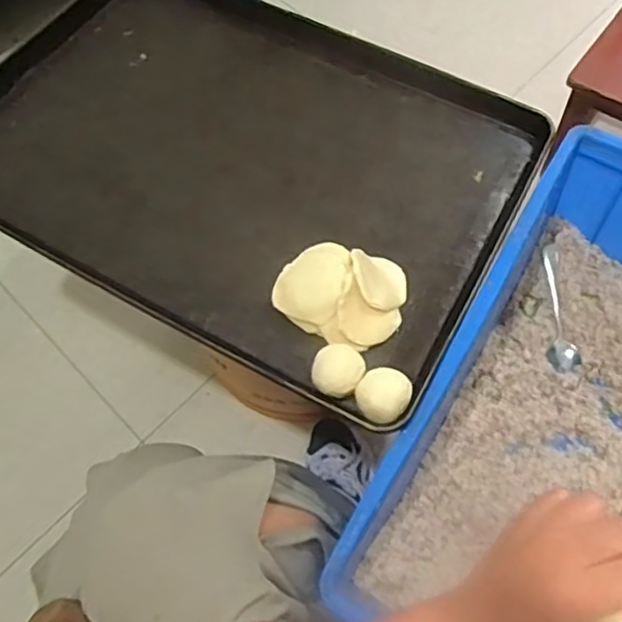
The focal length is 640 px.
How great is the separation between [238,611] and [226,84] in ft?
1.794

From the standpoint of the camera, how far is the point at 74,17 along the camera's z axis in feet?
2.549

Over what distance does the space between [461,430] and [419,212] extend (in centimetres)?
24.9

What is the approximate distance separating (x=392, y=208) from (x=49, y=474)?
2.266 feet

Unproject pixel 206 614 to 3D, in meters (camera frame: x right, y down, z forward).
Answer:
(-0.061, 0.180, 0.415)

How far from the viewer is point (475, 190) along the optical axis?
0.650 m

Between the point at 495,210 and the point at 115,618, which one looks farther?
the point at 495,210

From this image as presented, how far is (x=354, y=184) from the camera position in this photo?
0.661 meters

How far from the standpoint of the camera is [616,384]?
0.710m

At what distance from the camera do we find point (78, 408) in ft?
3.483

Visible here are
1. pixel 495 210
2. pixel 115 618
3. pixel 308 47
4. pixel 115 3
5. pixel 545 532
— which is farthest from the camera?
pixel 115 3

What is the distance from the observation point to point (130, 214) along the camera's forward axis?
0.692m

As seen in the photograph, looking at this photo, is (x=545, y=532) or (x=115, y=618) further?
(x=115, y=618)

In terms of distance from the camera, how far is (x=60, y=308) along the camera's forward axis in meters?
1.108

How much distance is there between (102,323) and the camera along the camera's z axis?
1.082 meters

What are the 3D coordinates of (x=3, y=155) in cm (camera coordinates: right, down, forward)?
(-33.7, -17.7, 72.4)

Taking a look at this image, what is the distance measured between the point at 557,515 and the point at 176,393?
0.734 m

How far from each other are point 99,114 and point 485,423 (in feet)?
1.867

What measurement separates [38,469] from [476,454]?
26.64 inches

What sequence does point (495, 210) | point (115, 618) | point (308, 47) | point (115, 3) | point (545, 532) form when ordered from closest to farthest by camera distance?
point (545, 532), point (115, 618), point (495, 210), point (308, 47), point (115, 3)

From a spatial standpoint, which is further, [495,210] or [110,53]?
[110,53]

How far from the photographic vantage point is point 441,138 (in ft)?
2.215

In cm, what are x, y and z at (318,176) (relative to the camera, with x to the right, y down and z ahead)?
(1.0, -14.5, 66.4)
